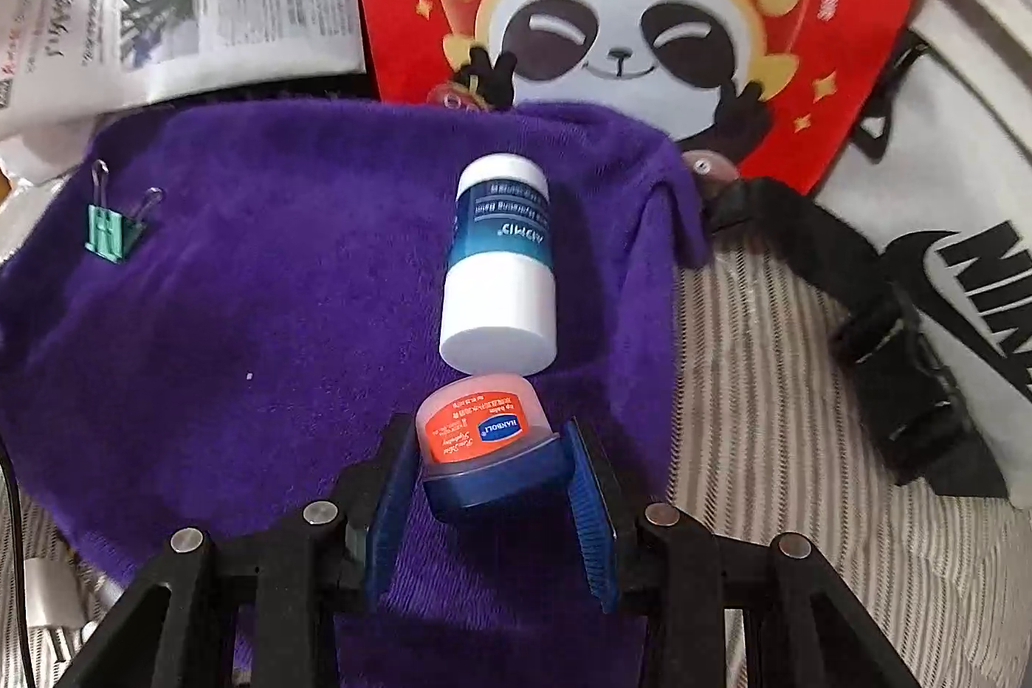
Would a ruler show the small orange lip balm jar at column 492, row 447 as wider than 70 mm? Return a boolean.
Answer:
false
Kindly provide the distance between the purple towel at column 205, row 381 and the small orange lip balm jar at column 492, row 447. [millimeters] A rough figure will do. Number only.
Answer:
120
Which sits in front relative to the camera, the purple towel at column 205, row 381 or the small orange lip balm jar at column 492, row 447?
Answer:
small orange lip balm jar
